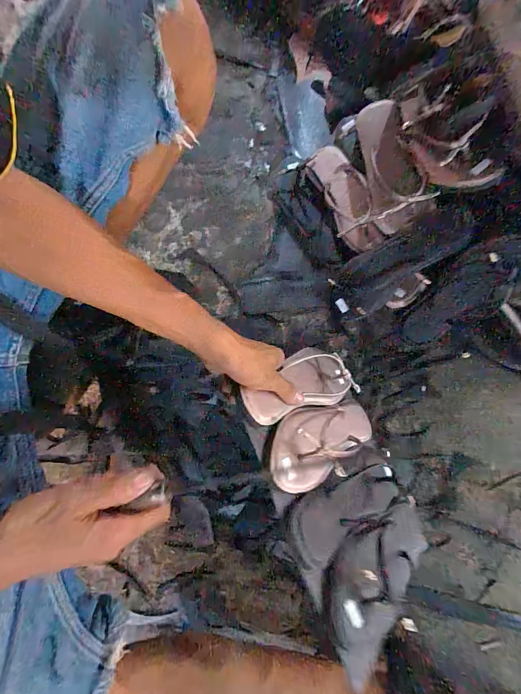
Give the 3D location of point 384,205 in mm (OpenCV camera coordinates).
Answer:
(200, -229, 524)

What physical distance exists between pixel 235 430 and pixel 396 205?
0.453 metres

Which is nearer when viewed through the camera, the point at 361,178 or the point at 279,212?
the point at 361,178

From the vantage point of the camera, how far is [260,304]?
1.969ft

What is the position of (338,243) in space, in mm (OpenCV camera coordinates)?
(137, -182, 568)

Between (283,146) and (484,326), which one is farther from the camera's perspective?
(283,146)

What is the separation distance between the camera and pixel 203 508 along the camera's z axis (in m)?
0.527

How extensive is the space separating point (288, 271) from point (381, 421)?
315mm

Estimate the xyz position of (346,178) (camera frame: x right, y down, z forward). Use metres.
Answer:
(0.151, -0.295, 0.565)

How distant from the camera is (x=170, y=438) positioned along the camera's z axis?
0.563 meters

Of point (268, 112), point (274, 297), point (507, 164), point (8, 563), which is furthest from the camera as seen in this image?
point (268, 112)

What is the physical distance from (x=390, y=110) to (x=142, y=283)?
1.604 ft

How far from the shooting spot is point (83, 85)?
0.904 ft

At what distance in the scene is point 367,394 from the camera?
0.568m

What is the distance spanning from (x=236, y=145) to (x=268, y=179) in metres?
0.124

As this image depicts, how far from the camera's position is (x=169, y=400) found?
0.575 metres

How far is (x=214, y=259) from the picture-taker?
2.018 ft

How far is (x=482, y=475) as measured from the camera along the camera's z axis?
1.786ft

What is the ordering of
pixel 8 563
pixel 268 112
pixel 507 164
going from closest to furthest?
1. pixel 8 563
2. pixel 507 164
3. pixel 268 112

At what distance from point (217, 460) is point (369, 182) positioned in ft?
1.766

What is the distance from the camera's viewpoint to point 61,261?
299 mm

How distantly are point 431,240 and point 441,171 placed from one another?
0.096m

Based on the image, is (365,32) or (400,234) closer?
(400,234)
